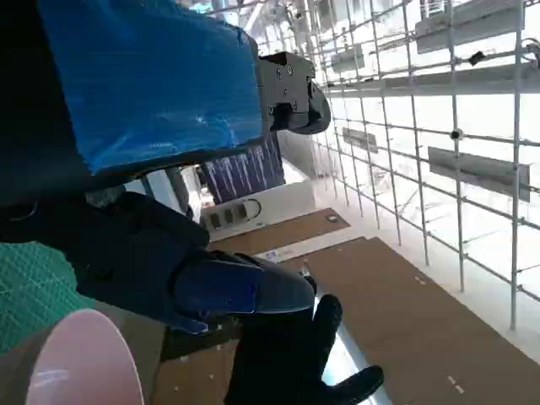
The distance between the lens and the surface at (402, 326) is 2.8 meters.
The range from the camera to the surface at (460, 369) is 2.3 meters.
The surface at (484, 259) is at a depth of 3.2 meters.
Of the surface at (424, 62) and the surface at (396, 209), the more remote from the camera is the surface at (396, 209).
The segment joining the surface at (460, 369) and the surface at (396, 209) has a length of 2.3 meters.
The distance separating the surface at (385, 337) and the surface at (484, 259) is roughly 1.4 meters.
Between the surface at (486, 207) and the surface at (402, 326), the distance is 1.3 meters.
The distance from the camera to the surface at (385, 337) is 2.7 meters.
